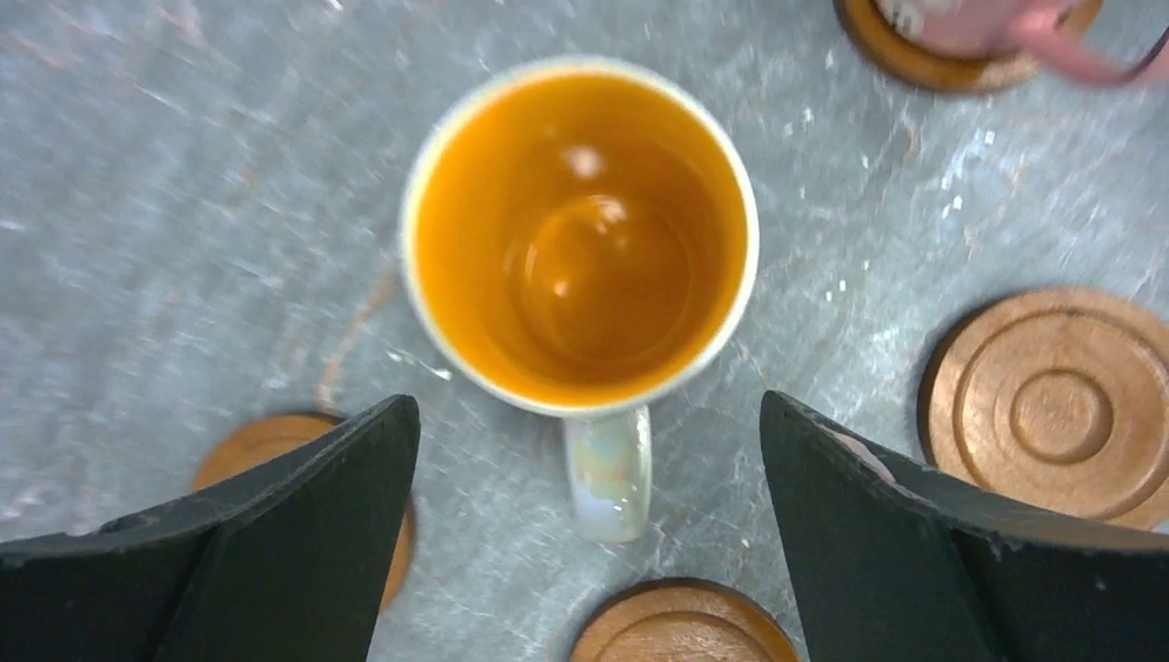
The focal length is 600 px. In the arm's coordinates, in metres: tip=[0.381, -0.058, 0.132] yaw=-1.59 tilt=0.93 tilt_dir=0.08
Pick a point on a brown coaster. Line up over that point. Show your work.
Brown coaster: pixel (1049, 393)
Going straight down, the gripper lands at: (585, 407)
Error right in the image: about 0.180 m
Error up in the image: about -0.005 m (as if seen from straight overhead; perspective puts the point's pixel above the landing spot)
Image right, in the arm's axes = (cos(yaw), sin(yaw)) = (cos(-1.59), sin(-1.59)) = (-0.019, -1.000)
Image up, in the arm's axes = (-sin(yaw), cos(yaw)) = (1.000, -0.019)
Move = error right * image right + error up * image up = 0.180 * (-0.019, -1.000) + (-0.005) * (1.000, -0.019) = (-0.008, -0.180) m
New position = tip + move = (0.381, -0.058) + (-0.008, -0.180) = (0.373, -0.238) m
Length of the move = sqrt((-0.008)^2 + (-0.180)^2) = 0.180 m
Already lined up (within 0.02 m)? 0.180 >= 0.02, so no
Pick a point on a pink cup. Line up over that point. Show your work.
Pink cup: pixel (964, 28)
Going straight down, the gripper lands at: (585, 407)
Error right in the image: about 0.135 m
Error up in the image: about 0.138 m
Image right, in the arm's axes = (cos(yaw), sin(yaw)) = (cos(-1.59), sin(-1.59)) = (-0.019, -1.000)
Image up, in the arm's axes = (-sin(yaw), cos(yaw)) = (1.000, -0.019)
Move = error right * image right + error up * image up = 0.135 * (-0.019, -1.000) + 0.138 * (1.000, -0.019) = (0.135, -0.138) m
New position = tip + move = (0.381, -0.058) + (0.135, -0.138) = (0.516, -0.196) m
Length of the move = sqrt(0.135^2 + (-0.138)^2) = 0.193 m
Already lined up (within 0.02 m)? 0.193 >= 0.02, so no
